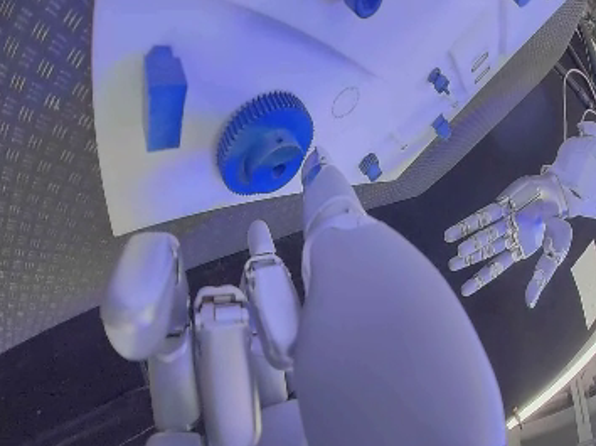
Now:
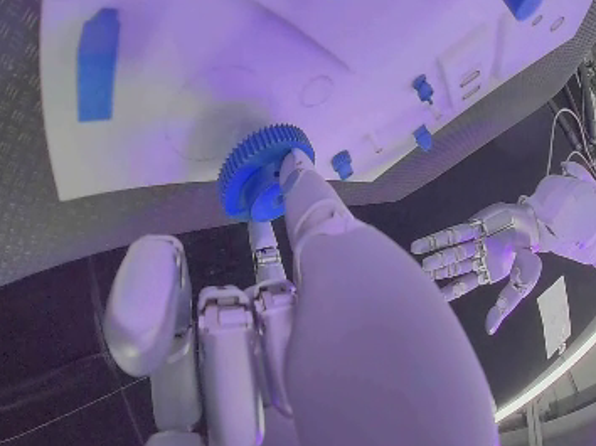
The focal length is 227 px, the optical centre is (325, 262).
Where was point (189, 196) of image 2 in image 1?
[233, 218]
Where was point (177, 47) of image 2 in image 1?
[225, 78]
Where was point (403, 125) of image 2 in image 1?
[422, 118]
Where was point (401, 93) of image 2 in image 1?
[419, 89]
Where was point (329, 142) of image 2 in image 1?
[357, 148]
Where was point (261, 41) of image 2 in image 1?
[298, 63]
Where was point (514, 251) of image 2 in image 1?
[544, 222]
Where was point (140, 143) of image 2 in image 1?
[191, 172]
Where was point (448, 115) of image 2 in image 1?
[463, 100]
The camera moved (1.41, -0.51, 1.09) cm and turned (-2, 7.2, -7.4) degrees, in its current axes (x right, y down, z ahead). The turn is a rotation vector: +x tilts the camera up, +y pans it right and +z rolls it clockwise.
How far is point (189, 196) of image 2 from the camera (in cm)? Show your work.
In image 1: (233, 218)
Lens distortion: too large to triangulate
Depth ≈ 16.5 cm
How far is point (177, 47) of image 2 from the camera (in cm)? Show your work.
In image 1: (225, 78)
Lens distortion: too large to triangulate
Depth ≈ 6.5 cm
